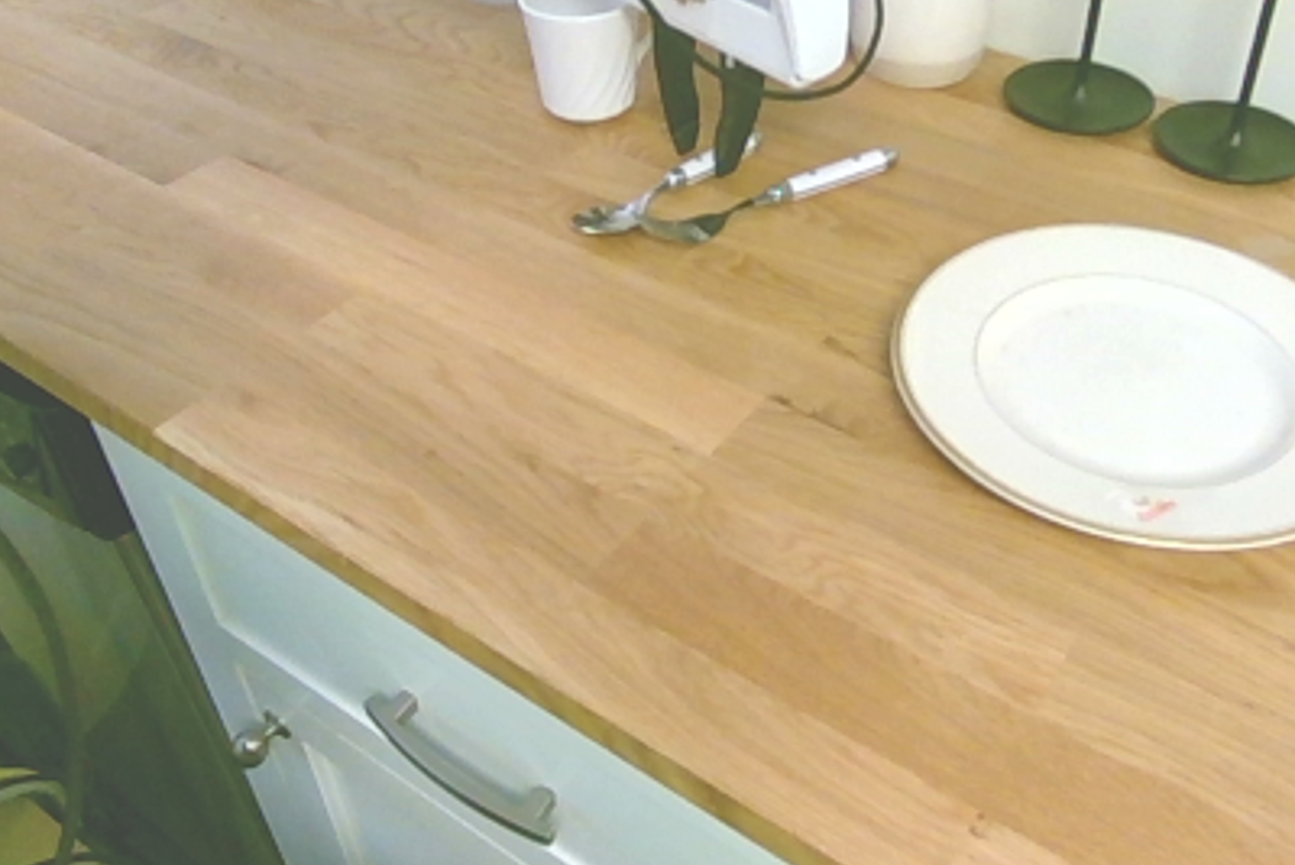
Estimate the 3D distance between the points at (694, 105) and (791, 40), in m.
0.153
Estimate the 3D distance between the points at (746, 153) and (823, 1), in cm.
14.7
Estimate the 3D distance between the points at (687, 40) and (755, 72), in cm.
6.3
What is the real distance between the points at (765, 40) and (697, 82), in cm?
11.9
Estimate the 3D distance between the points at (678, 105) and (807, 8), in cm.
16.3
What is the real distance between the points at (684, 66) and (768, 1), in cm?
12.0
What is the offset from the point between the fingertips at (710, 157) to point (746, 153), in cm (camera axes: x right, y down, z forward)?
2.4, 0.1, -2.4
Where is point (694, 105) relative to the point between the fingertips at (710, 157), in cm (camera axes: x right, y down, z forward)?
-1.1, -3.4, -0.4
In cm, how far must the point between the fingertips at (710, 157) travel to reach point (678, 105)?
4.1
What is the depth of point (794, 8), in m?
0.690
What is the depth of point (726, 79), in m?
0.780
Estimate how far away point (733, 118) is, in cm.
79.3
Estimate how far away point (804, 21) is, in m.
0.696
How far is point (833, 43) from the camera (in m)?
0.719
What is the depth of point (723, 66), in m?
0.777
